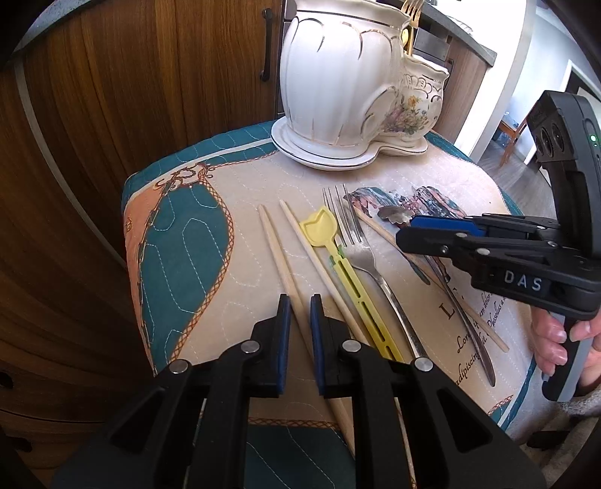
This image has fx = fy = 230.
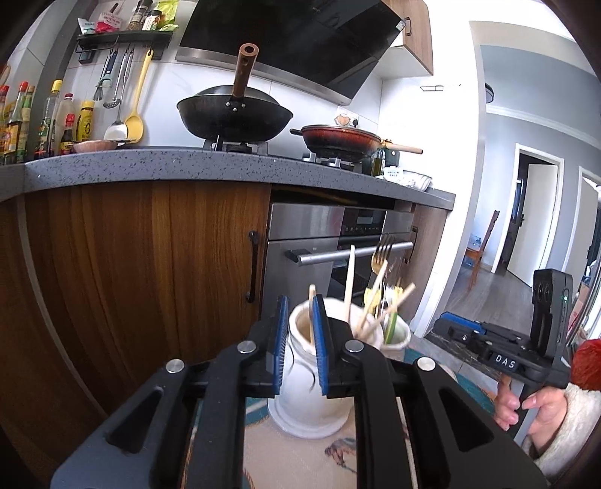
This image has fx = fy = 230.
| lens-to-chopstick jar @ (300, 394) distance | 170 millimetres. |
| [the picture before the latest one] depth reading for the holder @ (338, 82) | 117 millimetres. |
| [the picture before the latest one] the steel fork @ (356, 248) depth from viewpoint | 154 millimetres. |
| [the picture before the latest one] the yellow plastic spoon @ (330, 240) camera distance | 151 millimetres. |
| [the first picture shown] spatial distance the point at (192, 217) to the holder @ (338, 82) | 133 millimetres. |
